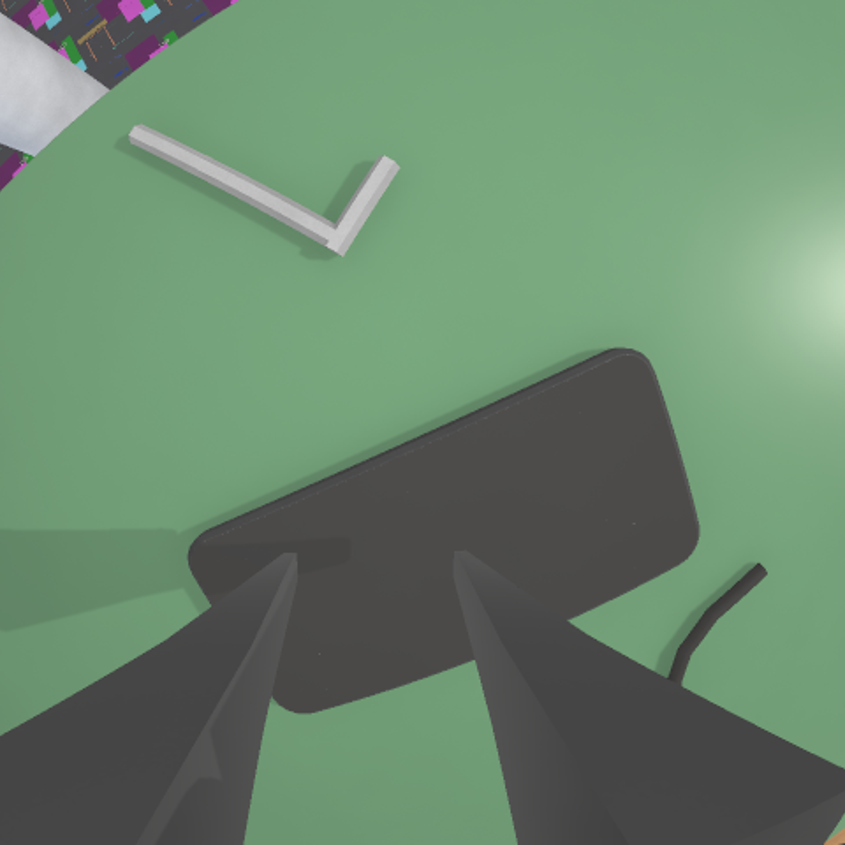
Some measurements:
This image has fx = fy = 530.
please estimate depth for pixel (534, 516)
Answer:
15.3 centimeters
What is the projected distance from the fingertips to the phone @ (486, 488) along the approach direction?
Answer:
2.1 centimeters
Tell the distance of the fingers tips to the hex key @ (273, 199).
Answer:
10.6 centimeters
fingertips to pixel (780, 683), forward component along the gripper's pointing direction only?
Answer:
2.2 centimeters
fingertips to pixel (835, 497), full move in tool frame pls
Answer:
Right 18.3 centimeters, up 0.3 centimeters, forward 2.0 centimeters
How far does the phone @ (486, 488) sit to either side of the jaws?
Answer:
Right 3.3 centimeters
